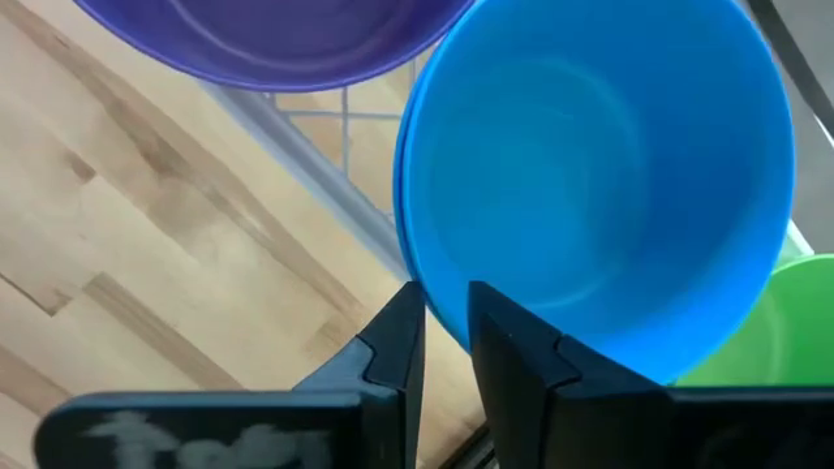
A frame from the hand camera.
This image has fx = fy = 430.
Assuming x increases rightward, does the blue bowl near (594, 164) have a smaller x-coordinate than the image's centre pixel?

no

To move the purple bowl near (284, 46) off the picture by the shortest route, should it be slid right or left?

left

